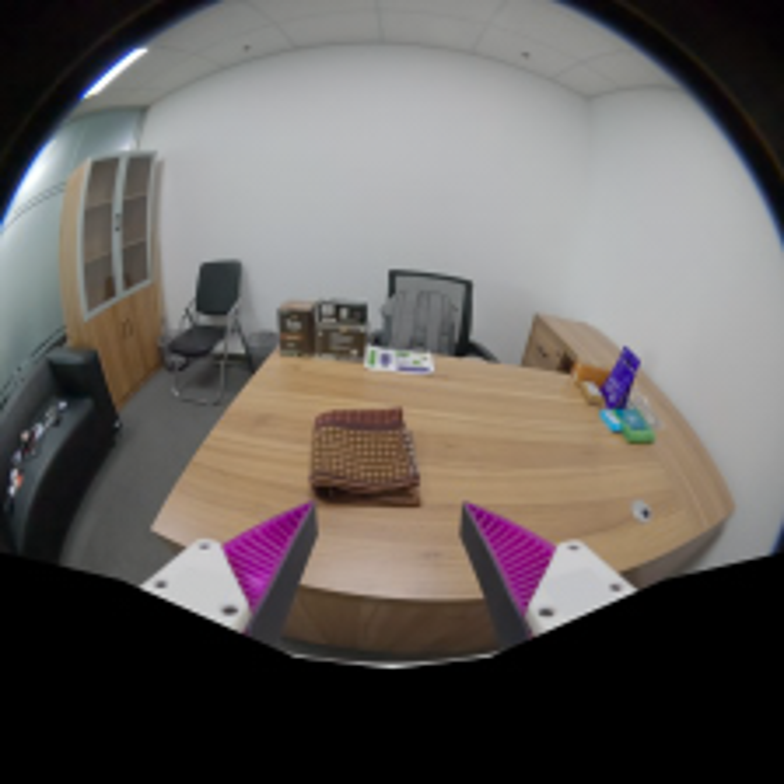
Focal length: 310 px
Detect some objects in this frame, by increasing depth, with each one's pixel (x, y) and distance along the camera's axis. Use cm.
brown woven cloth: [358, 456]; 50.6 cm
green package: [631, 432]; 65.7 cm
blue package: [607, 418]; 72.4 cm
purple package: [624, 369]; 74.8 cm
cardboard box: [295, 316]; 78.0 cm
cardboard box: [330, 313]; 78.3 cm
cardboard box: [330, 341]; 82.2 cm
orange box: [582, 372]; 88.1 cm
white paper booklet: [379, 358]; 88.4 cm
gray backpack: [418, 320]; 128.6 cm
black mesh office chair: [421, 309]; 129.2 cm
wooden cabinet: [544, 348]; 146.3 cm
black mesh office chair: [218, 288]; 178.9 cm

